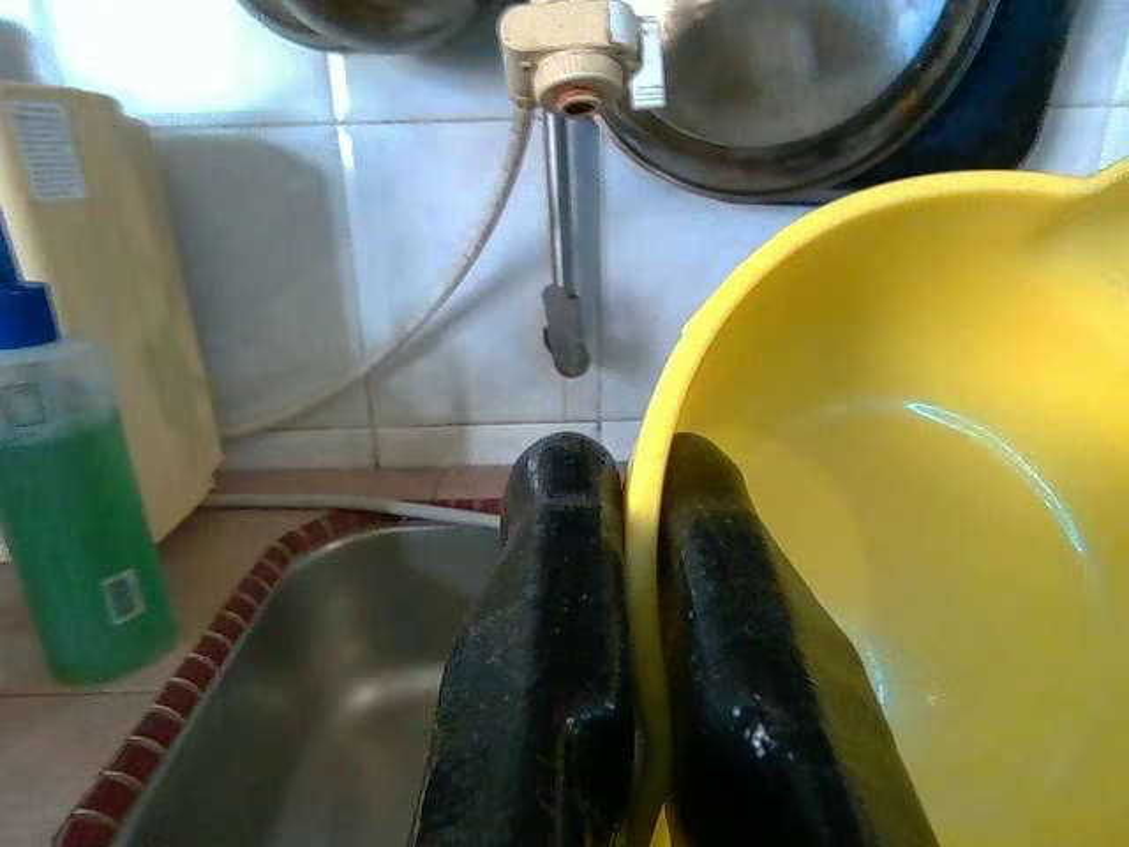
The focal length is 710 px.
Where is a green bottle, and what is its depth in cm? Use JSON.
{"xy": [71, 532], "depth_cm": 33.6}
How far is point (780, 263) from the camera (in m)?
0.090
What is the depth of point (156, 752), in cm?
33.0
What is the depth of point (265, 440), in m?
0.598
